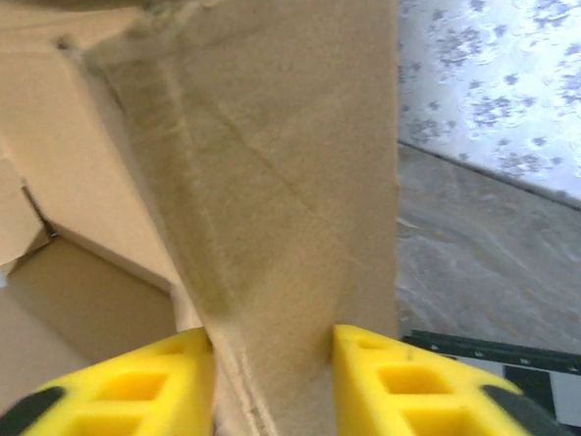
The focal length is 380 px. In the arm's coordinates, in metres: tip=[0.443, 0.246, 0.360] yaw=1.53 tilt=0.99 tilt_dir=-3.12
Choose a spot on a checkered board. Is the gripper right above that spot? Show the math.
Checkered board: at (547, 376)
Going straight down, the gripper lands at: (272, 345)
Offset right in the picture ≈ 0.221 m
Offset up in the picture ≈ 0.022 m, ignoring height (the point only appears below the landing spot because of the viewpoint)
Picture right, in the arm's axes = (cos(yaw), sin(yaw)) = (cos(1.53), sin(1.53)) = (0.041, 0.999)
Picture up, in the arm's axes = (-sin(yaw), cos(yaw)) = (-0.999, 0.041)
Move = offset right · picture right + offset up · picture up = 0.221 · (0.041, 0.999) + 0.022 · (-0.999, 0.041) = (-0.013, 0.222) m
New position = tip + move = (0.443, 0.246) + (-0.013, 0.222) = (0.430, 0.468) m
Length of the move = √((-0.013)² + 0.222²) = 0.222 m
Lined up (within 0.02 m)? 0.222 ≥ 0.02, so no
